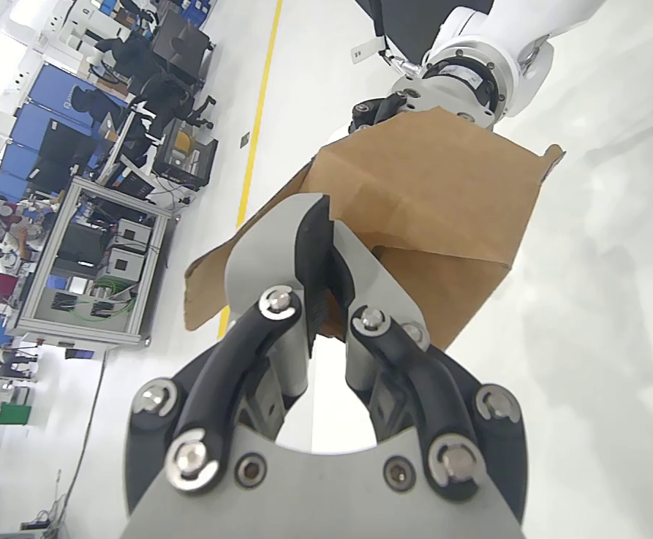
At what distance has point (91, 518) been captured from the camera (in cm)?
283.5

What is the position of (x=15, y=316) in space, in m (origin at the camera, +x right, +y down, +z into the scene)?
(-2.202, 0.343, 2.400)

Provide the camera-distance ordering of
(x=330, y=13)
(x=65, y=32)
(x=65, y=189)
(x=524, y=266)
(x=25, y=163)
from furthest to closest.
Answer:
(x=25, y=163)
(x=65, y=32)
(x=65, y=189)
(x=330, y=13)
(x=524, y=266)

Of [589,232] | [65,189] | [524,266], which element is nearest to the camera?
[589,232]

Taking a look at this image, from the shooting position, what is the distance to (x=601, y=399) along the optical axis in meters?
0.349

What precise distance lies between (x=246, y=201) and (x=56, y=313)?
1.649 metres

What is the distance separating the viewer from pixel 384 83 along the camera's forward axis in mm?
1672

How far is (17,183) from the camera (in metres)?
6.013

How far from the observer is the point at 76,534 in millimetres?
2996

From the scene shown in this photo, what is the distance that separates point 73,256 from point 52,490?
265.3 cm

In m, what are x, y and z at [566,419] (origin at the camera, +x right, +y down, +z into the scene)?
(0.246, 0.154, 0.368)

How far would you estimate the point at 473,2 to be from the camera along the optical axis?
3.051ft

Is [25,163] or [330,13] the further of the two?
[25,163]

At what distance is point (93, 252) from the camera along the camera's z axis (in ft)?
10.402

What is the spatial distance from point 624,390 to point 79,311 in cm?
316.6

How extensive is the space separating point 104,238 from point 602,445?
148.26 inches

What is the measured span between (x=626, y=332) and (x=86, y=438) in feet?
14.023

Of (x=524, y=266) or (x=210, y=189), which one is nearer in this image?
(x=524, y=266)

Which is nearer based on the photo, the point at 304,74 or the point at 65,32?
the point at 304,74

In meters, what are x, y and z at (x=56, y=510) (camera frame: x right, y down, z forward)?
(-2.675, 2.400, 3.476)

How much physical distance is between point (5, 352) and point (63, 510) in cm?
420.5

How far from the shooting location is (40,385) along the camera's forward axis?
5.651 metres

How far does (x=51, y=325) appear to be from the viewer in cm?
245.5
